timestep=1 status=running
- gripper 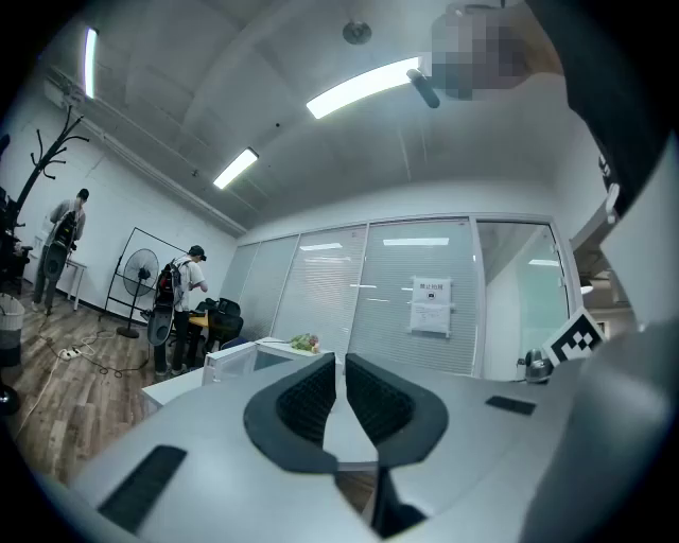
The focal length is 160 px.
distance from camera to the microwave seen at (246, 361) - 0.63 meters.
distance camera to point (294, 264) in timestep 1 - 2.31 meters.
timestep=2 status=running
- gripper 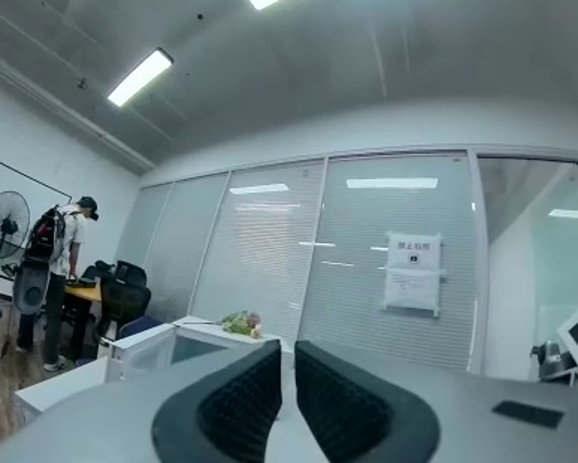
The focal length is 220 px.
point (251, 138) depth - 2.52 meters.
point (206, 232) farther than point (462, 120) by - 0.89 meters.
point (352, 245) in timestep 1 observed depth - 1.90 meters.
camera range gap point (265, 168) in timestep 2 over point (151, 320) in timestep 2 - 0.63 meters.
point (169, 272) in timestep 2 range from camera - 2.45 meters.
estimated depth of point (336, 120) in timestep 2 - 2.02 meters.
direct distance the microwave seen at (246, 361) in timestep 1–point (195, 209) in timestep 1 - 4.21 meters.
